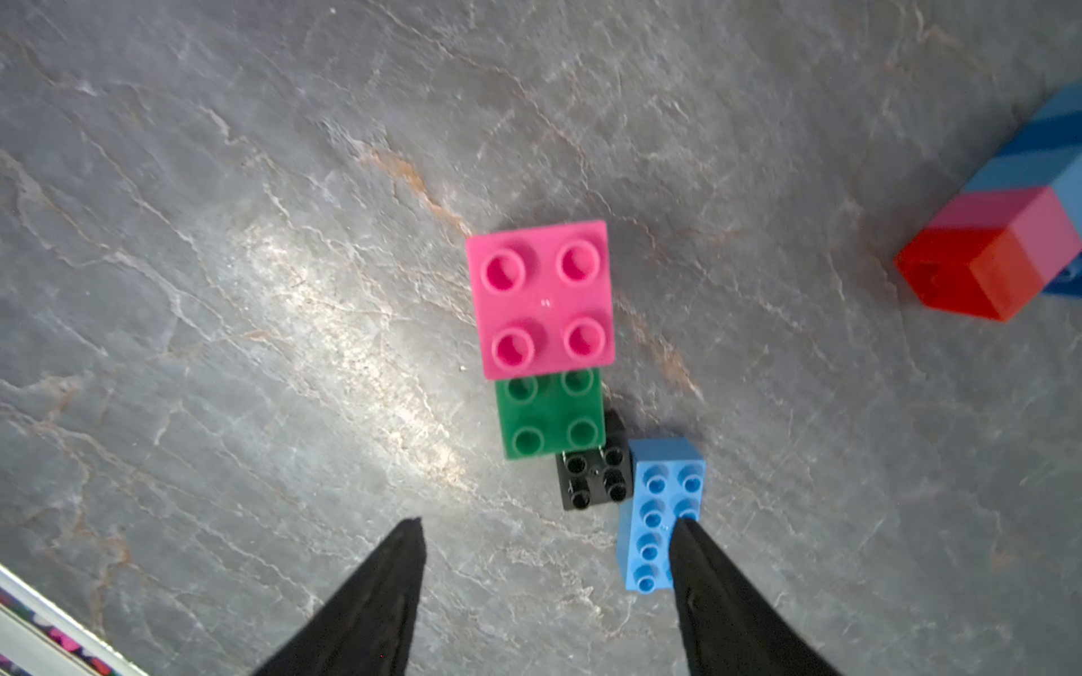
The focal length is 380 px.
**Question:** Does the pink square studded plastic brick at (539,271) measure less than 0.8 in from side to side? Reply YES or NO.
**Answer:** NO

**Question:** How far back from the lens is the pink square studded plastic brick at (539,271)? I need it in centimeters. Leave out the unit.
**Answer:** 8.3

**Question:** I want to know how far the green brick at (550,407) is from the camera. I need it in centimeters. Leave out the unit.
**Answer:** 10.9

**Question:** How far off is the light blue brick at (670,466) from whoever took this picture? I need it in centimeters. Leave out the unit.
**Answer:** 16.6

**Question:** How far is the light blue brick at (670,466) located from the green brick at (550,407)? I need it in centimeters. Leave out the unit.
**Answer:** 8.6

